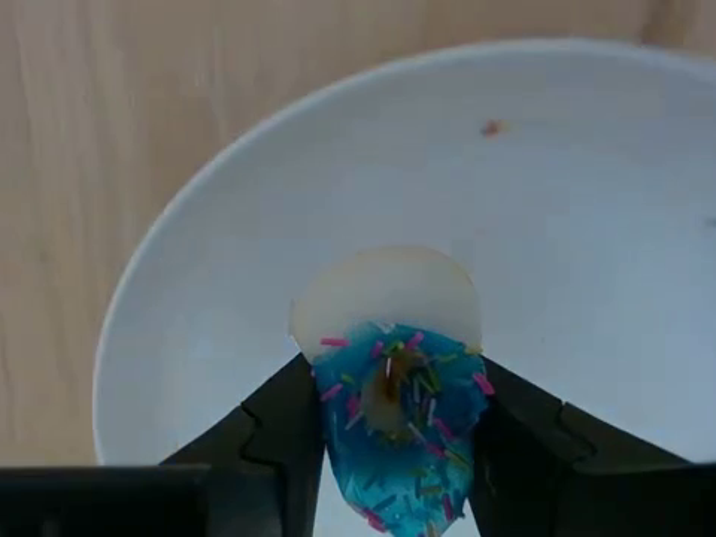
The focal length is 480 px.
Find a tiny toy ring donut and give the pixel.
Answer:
(399, 425)

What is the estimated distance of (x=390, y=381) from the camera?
85 millimetres

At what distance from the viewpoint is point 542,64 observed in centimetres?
9.2

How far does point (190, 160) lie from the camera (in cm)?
11.5

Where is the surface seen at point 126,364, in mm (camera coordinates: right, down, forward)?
(-55, 23, 110)

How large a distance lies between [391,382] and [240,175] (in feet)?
0.169

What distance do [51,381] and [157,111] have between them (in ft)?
0.287

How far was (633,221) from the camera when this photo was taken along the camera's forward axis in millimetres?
104

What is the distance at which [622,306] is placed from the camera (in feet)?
0.367

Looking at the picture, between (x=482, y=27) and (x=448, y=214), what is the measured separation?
41mm

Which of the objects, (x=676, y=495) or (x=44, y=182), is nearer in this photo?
(x=676, y=495)

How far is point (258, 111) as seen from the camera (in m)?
0.111

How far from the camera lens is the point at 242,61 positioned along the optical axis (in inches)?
4.23

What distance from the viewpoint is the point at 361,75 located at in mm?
95

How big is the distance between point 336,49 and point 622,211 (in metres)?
0.070

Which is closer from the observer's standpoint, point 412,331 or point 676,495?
point 676,495

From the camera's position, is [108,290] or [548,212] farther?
[108,290]

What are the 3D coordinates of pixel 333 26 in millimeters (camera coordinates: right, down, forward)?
(-5, -53, 105)
